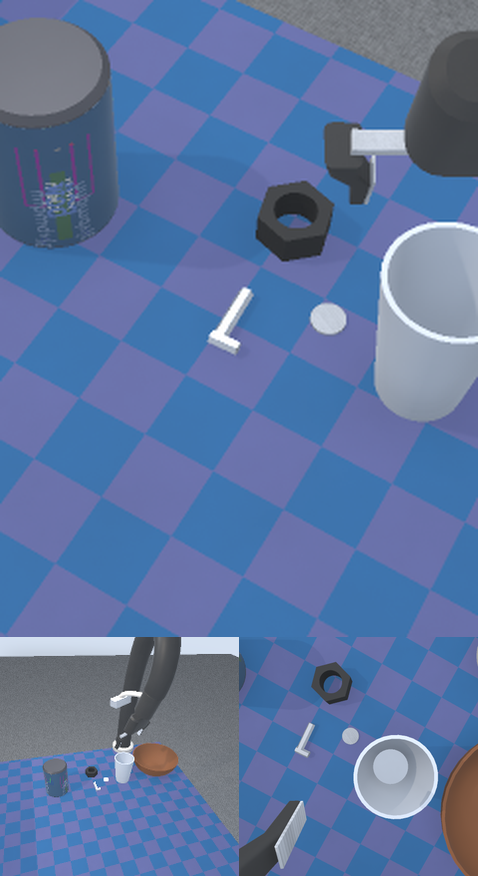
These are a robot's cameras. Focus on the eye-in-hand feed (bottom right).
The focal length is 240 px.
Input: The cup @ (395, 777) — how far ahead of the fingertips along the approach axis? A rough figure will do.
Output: 154 millimeters
